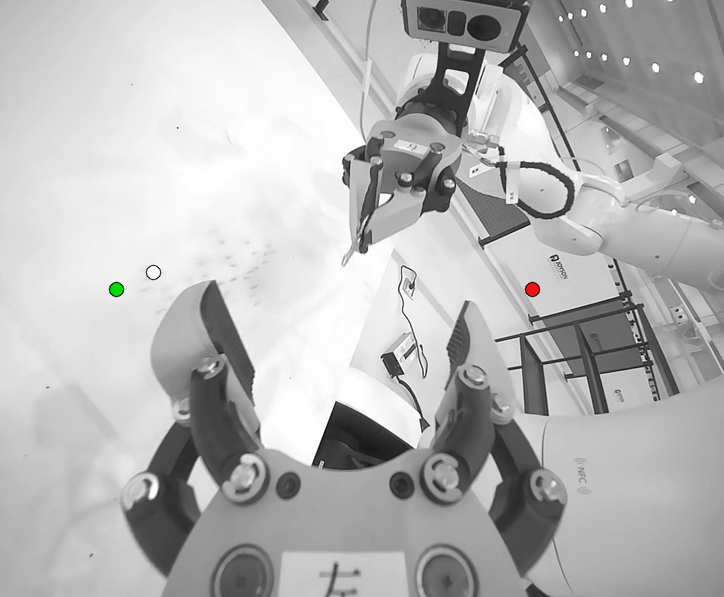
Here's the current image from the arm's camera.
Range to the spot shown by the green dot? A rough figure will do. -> The range from the camera to the spot shown by the green dot is 8 inches.
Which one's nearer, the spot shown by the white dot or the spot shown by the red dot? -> Depth-wise, of the spot shown by the white dot and the spot shown by the red dot, the nearer is the spot shown by the white dot.
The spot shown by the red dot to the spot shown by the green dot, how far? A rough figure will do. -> The spot shown by the red dot and the spot shown by the green dot are 166 inches apart.
